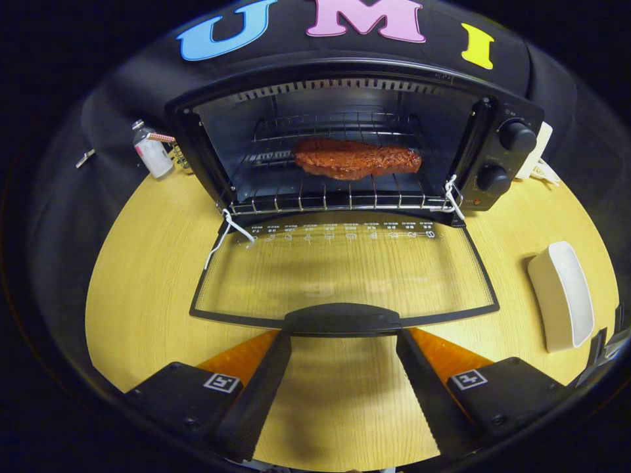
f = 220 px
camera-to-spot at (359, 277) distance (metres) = 0.19
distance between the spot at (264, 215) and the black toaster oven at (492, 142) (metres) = 0.24
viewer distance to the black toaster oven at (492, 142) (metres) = 0.12
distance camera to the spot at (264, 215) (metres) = 0.23
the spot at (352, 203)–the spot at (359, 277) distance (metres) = 0.08
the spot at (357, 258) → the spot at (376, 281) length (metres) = 0.03
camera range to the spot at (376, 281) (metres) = 0.19
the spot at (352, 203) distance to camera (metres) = 0.21
